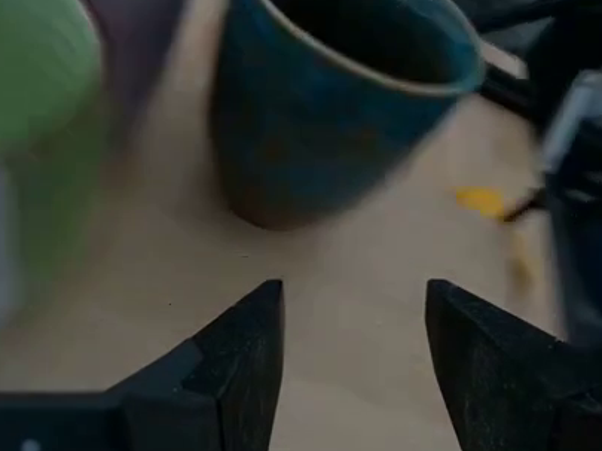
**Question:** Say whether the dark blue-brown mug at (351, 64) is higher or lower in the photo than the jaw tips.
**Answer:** Higher

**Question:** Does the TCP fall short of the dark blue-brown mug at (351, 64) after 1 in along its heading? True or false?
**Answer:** True

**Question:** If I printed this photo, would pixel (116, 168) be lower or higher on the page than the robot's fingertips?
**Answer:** Higher

